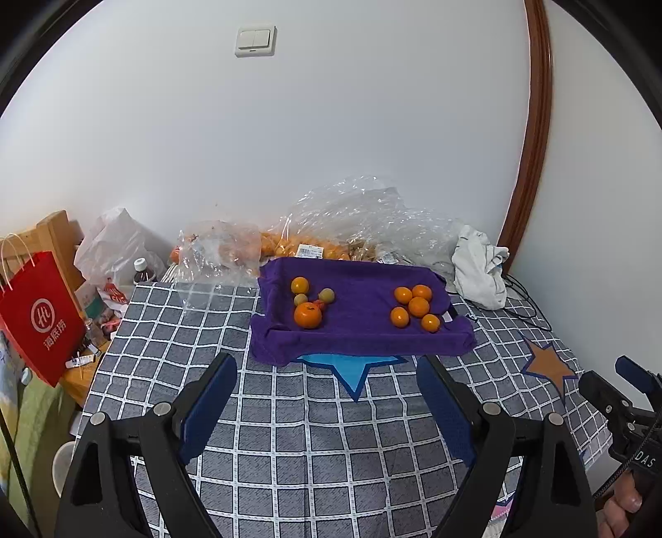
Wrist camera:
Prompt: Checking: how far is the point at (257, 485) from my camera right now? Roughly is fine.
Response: Approximately 8 in.

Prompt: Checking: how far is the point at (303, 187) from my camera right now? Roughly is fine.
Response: Approximately 23 in.

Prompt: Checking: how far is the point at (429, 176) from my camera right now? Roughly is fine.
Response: Approximately 23 in.

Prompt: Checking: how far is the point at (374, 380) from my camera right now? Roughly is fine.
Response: Approximately 13 in.

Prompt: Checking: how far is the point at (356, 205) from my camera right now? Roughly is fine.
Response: Approximately 23 in.

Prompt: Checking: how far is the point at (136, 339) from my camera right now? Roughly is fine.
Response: Approximately 13 in.

